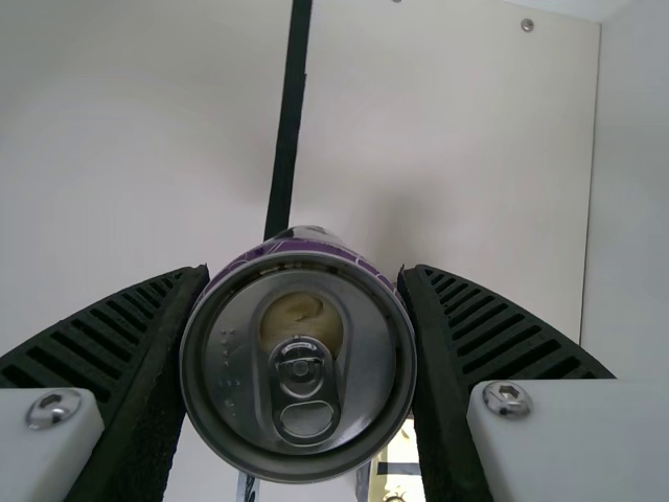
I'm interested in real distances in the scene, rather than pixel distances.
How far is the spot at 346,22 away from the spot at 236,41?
They're about 10.4 centimetres apart.
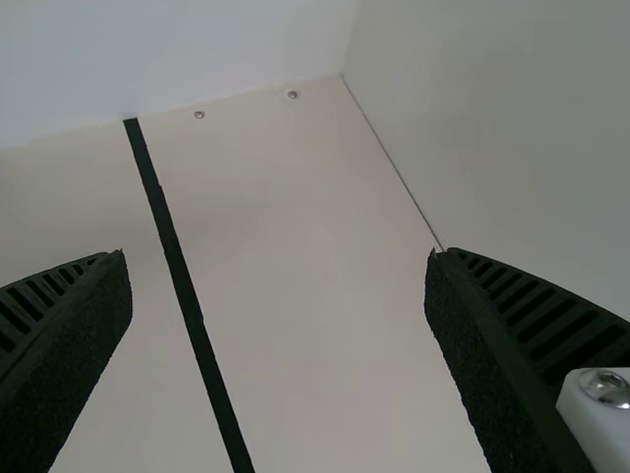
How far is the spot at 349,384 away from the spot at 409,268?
They're about 15.9 centimetres apart.
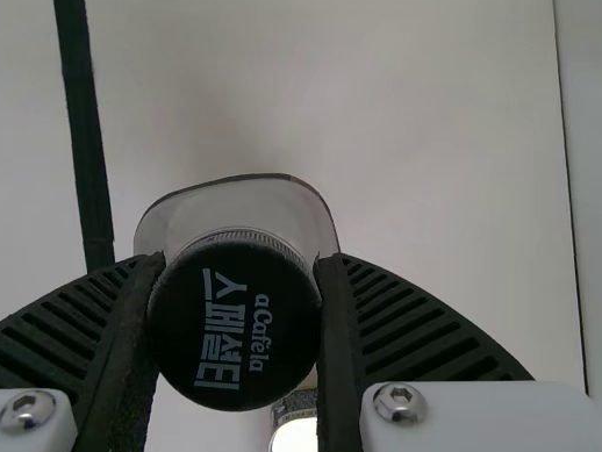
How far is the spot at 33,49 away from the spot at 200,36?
They're about 10.5 centimetres apart.
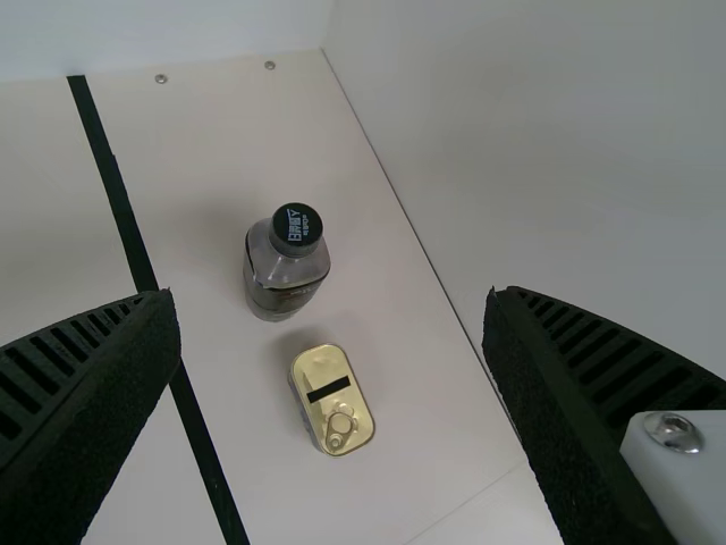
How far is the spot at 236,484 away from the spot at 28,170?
They're about 38.0 centimetres apart.
